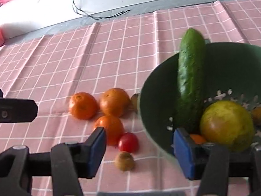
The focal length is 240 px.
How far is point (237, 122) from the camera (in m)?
0.238
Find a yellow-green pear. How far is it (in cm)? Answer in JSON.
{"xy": [227, 126], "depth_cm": 23.9}
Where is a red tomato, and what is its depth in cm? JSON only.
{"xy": [128, 142], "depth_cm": 29.9}
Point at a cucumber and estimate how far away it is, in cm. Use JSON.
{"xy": [191, 78], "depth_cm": 28.5}
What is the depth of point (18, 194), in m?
0.055
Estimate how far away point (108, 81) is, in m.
0.441
